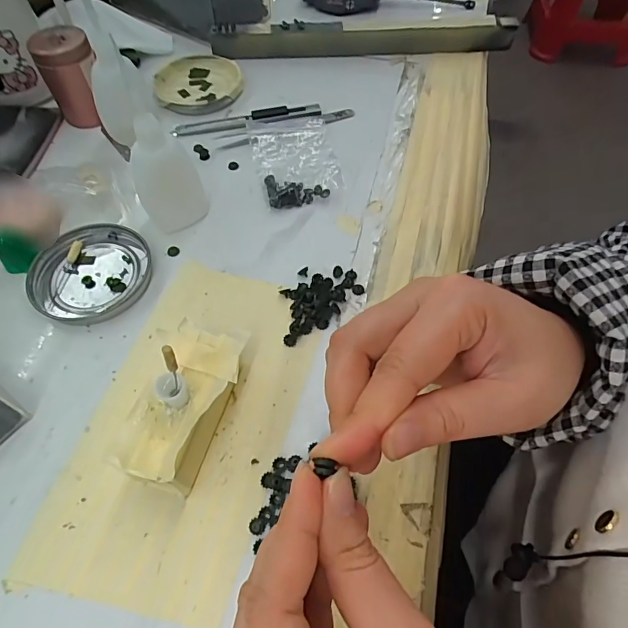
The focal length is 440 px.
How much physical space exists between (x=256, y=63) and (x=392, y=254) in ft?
0.891

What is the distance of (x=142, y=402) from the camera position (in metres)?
0.225

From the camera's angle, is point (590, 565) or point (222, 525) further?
point (222, 525)

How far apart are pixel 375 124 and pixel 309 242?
0.480ft

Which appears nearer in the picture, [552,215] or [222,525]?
[222,525]

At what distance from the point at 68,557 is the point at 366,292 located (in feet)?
0.727

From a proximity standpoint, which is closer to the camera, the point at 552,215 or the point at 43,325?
the point at 43,325

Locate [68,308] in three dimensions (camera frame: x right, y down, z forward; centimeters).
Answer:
(-16.1, -0.3, 29.1)

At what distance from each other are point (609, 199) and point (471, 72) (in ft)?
4.473

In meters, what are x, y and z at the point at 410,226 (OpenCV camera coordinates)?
(0.070, -0.064, 0.321)

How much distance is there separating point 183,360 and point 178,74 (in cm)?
32.5

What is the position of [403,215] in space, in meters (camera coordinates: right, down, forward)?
(0.066, -0.073, 0.326)

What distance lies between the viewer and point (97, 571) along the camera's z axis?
0.703 ft

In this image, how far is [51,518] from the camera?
0.747ft

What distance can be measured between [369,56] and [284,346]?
1.096 feet

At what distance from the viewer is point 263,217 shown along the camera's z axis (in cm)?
33.3

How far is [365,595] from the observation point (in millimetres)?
135

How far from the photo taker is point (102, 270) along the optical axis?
307 millimetres

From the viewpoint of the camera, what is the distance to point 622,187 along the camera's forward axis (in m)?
1.502

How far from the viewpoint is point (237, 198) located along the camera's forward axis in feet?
1.128

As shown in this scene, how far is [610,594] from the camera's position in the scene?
0.563ft

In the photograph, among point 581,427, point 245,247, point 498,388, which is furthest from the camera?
point 245,247

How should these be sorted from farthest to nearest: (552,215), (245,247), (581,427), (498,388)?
1. (552,215)
2. (245,247)
3. (581,427)
4. (498,388)
